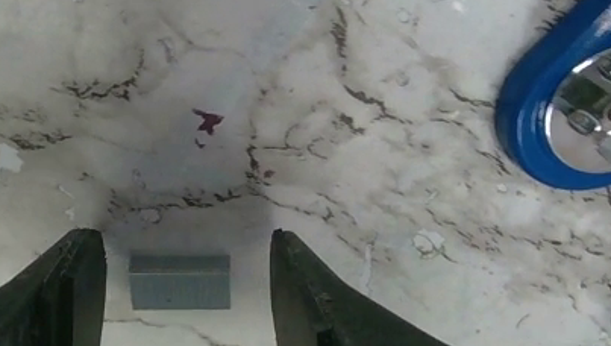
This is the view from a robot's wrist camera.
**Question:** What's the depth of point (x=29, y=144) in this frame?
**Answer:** ~14.0 centimetres

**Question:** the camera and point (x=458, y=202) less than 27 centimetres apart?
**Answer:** yes

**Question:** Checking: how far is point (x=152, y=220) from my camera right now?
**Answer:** ~15.4 centimetres

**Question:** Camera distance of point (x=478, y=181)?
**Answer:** ~15.8 centimetres

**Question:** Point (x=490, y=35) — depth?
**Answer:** ~14.0 centimetres

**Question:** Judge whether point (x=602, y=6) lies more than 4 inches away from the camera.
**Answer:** yes

